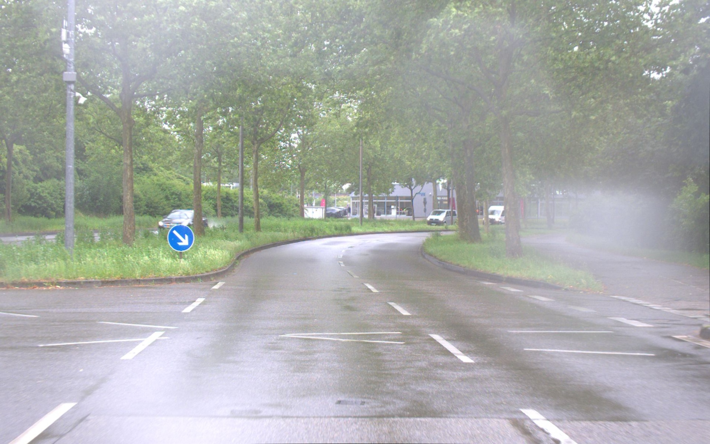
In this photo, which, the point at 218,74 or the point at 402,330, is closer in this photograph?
the point at 402,330

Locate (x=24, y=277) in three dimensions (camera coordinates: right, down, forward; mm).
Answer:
(-6455, 1168, 24896)

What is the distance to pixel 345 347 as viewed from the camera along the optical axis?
14195 mm

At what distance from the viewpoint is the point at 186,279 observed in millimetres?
26014

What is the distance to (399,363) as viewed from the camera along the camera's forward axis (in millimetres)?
12465

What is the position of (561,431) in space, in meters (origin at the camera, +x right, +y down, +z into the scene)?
(1.45, 1.47, 8.79)

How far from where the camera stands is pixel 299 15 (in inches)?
1508

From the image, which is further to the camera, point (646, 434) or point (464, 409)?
point (464, 409)

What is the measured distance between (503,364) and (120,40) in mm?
28766

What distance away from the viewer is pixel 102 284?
81.8ft

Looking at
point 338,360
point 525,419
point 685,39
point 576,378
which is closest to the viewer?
point 525,419

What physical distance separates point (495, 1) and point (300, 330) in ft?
62.2

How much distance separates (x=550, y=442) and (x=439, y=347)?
579cm

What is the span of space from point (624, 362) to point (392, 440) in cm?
538

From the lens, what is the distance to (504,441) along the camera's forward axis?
8.41 meters

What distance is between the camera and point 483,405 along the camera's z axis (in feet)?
32.6

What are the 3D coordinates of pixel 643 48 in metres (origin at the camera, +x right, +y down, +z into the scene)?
(7.74, -4.46, 33.73)

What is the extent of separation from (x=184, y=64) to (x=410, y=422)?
93.8 ft

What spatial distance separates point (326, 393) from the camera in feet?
34.5

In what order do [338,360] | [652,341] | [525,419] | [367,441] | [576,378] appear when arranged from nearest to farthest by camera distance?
[367,441]
[525,419]
[576,378]
[338,360]
[652,341]

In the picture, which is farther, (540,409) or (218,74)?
(218,74)

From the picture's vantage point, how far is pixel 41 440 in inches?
321

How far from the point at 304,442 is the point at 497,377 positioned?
3.82 m
